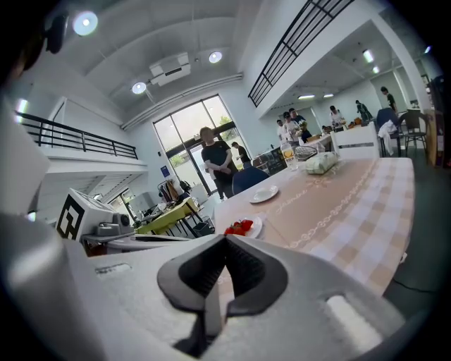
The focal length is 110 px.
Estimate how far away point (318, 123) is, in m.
3.83
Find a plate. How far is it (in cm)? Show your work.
Location: (262, 194)
Opposite edges: (249, 201), (277, 187)
Span in the image = √((277 − 249)² + (201 − 187)²) = 31 px
Actual span ≈ 14.7 cm
Depth = focal length × actual span / span in the image = 110 × 14.7 / 31 = 52.2 cm
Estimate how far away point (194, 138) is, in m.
4.32
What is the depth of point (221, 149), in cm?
149.7
